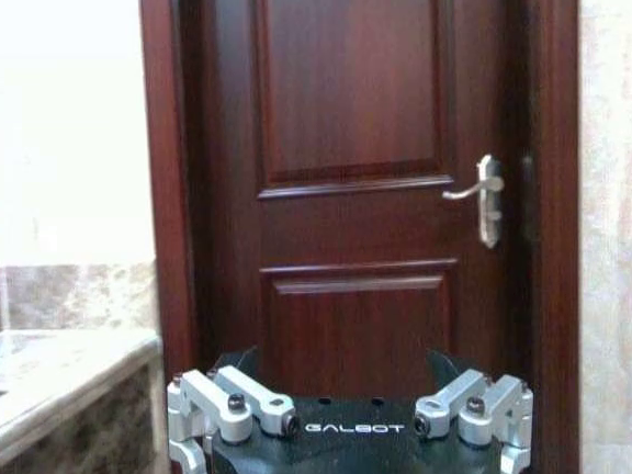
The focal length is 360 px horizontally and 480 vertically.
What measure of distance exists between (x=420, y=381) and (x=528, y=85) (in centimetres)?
49.8

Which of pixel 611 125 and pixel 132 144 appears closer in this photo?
pixel 611 125

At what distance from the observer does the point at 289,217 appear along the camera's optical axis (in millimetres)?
804

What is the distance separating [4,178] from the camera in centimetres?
77.7

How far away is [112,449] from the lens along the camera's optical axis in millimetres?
628

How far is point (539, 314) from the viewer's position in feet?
2.125

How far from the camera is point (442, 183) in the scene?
0.757 m

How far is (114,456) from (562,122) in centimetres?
90.8

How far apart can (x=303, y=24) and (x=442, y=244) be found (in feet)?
1.547

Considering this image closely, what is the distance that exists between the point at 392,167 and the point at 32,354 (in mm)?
735

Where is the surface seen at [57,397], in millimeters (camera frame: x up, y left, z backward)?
(-167, 356, -500)

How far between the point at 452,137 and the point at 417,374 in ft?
1.291

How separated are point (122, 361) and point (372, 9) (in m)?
0.714

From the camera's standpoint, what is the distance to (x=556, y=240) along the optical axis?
626 mm

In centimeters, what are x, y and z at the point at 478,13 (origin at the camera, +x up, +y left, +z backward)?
(34.9, -34.0, -73.2)

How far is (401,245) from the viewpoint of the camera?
0.774m

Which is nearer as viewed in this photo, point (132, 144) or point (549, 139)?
point (549, 139)

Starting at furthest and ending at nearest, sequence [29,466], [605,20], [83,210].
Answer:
[83,210], [605,20], [29,466]

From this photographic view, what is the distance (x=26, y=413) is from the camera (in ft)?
1.522

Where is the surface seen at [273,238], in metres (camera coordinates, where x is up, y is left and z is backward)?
(-0.002, 0.095, -0.810)

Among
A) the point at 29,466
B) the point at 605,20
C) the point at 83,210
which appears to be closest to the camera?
the point at 29,466

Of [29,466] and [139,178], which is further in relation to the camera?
[139,178]

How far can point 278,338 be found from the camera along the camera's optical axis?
81.7cm
